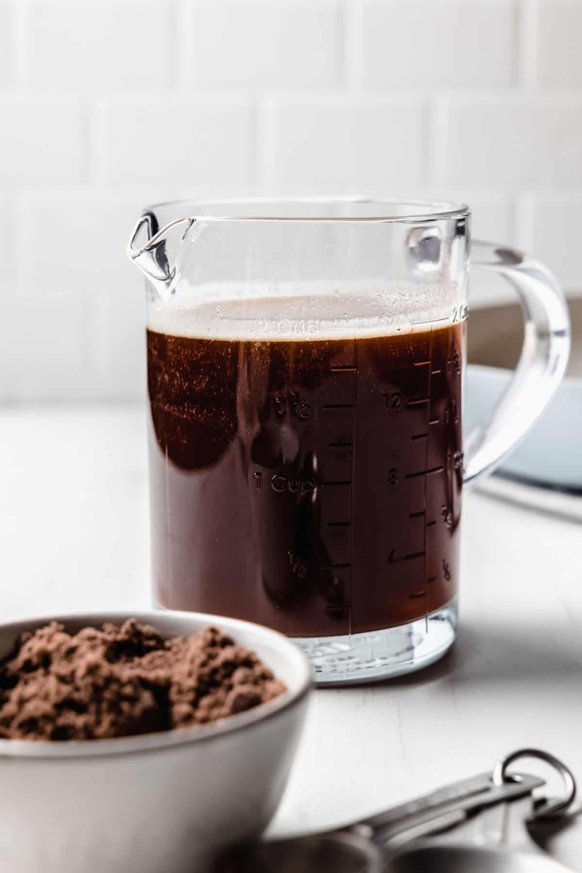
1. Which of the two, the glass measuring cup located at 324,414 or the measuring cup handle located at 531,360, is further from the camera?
measuring cup handle
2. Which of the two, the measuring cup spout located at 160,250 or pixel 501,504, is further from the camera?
pixel 501,504
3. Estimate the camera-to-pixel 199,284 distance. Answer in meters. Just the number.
0.482
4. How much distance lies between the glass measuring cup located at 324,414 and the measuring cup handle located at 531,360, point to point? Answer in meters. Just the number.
0.110
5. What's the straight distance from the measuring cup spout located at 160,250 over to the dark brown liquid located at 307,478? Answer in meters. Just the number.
0.076
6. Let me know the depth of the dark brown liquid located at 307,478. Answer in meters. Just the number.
0.461
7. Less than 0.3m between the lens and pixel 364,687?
no
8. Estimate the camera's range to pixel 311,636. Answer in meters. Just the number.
0.469
